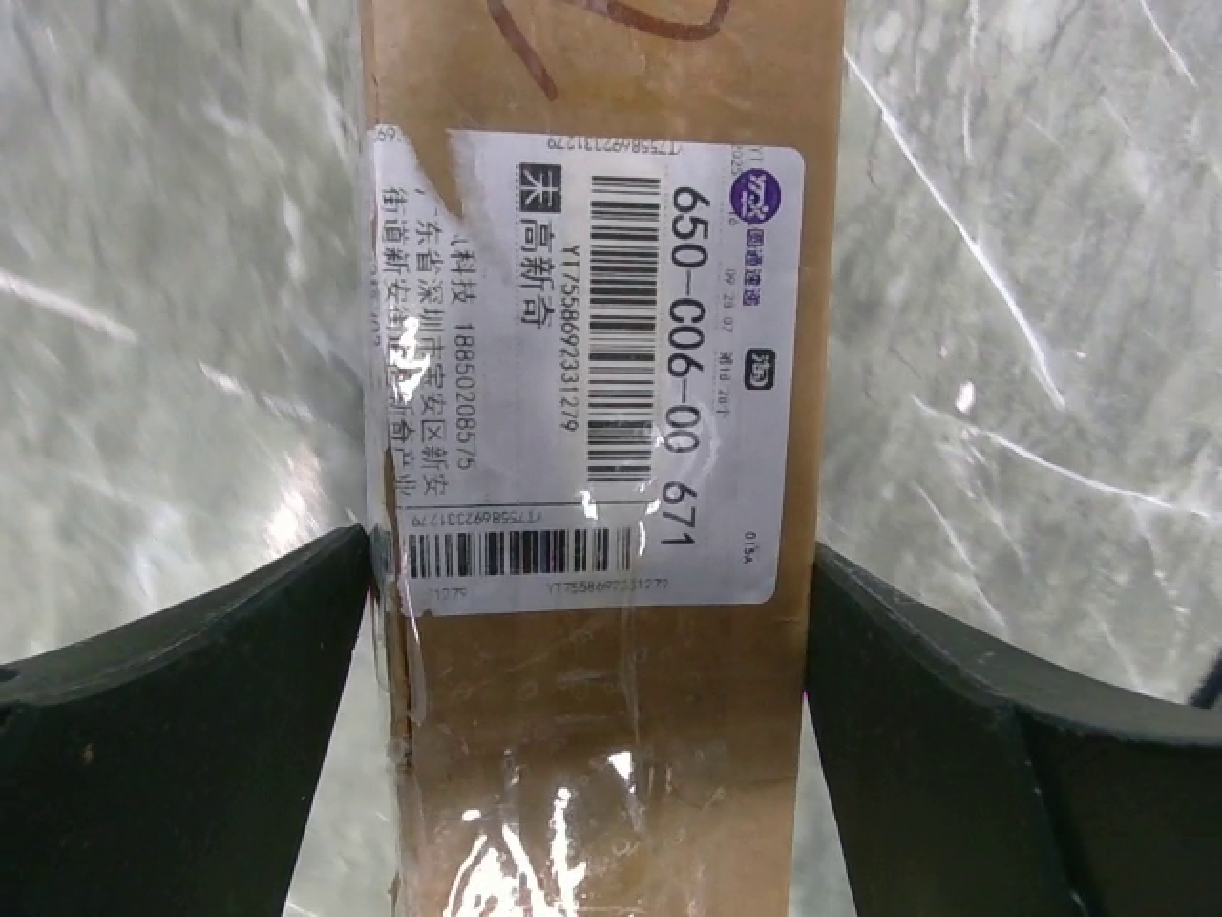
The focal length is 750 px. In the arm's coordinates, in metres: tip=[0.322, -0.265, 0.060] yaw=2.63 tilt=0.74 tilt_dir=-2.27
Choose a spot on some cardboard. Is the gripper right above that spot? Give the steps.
Cardboard: at (596, 763)
Spot straight below the gripper: (578, 552)
Offset right in the picture ≈ 0.001 m
Offset up in the picture ≈ -0.030 m
Picture right, in the arm's axes = (cos(yaw), sin(yaw)) = (cos(2.63), sin(2.63)) = (-0.872, 0.490)
Picture up, in the arm's axes = (-sin(yaw), cos(yaw)) = (-0.490, -0.872)
Move = offset right * picture right + offset up * picture up = 0.001 * (-0.872, 0.490) + (-0.030) * (-0.490, -0.872) = (0.014, 0.027) m
New position = tip + move = (0.322, -0.265) + (0.014, 0.027) = (0.336, -0.238) m
Distance to move = sqrt(0.014^2 + 0.027^2) = 0.030 m
Lined up (within 0.02 m)? 0.030 >= 0.02, so no
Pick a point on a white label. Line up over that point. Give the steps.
White label: at (583, 339)
Spot straight below the gripper: (578, 552)
Offset right in the picture ≈ -0.002 m
Offset up in the picture ≈ 0.041 m
Picture right, in the arm's axes = (cos(yaw), sin(yaw)) = (cos(2.63), sin(2.63)) = (-0.872, 0.490)
Picture up, in the arm's axes = (-sin(yaw), cos(yaw)) = (-0.490, -0.872)
Move = offset right * picture right + offset up * picture up = -0.002 * (-0.872, 0.490) + 0.041 * (-0.490, -0.872) = (-0.018, -0.037) m
New position = tip + move = (0.322, -0.265) + (-0.018, -0.037) = (0.304, -0.302) m
Distance to move = sqrt((-0.018)^2 + (-0.037)^2) = 0.041 m
Lined up before moving (within 0.02 m)? 0.041 >= 0.02, so no
